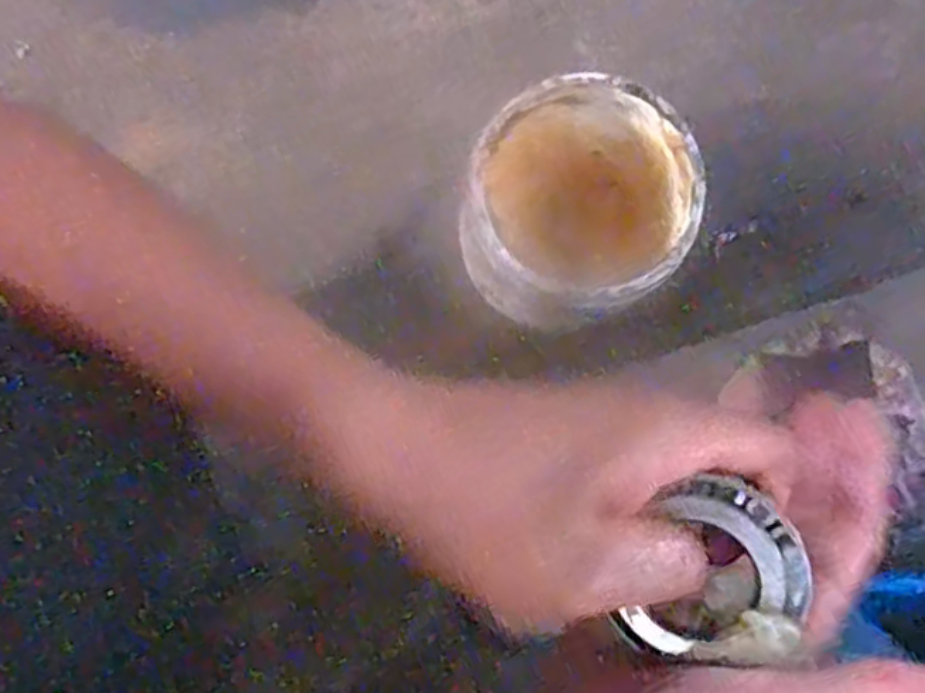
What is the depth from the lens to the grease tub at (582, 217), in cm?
60.0
